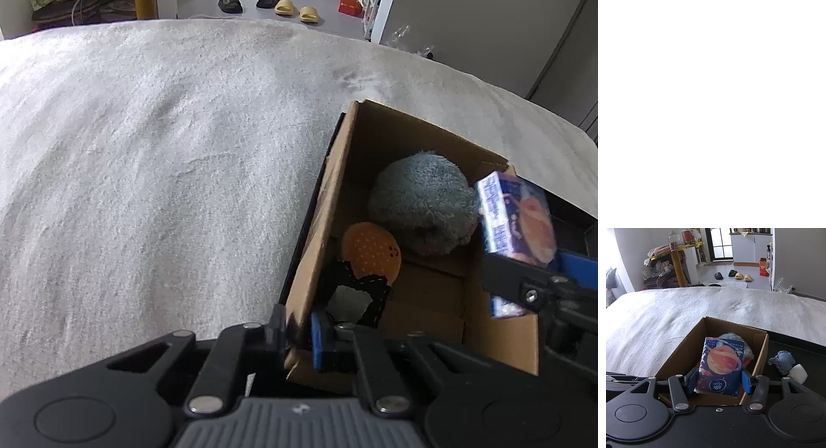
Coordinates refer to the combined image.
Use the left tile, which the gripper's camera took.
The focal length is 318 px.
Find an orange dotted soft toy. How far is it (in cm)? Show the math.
Location: (372, 252)
Opposite edges: (341, 244), (401, 258)
Size in pixels = sqrt((401 - 341)^2 + (258 - 244)^2) = 62 px
Actual size ≈ 4.4 cm
Distance = focal length * actual size / size in pixels = 318 * 4.4 / 62 = 22.6 cm
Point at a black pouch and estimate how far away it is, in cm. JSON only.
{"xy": [355, 297], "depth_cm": 19.6}
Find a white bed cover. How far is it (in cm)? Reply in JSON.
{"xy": [132, 164], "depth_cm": 28.5}
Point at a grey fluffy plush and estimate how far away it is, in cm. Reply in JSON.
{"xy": [423, 203], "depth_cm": 20.1}
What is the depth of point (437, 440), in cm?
4.6
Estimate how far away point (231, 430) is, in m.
0.051
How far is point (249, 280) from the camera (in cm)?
23.3
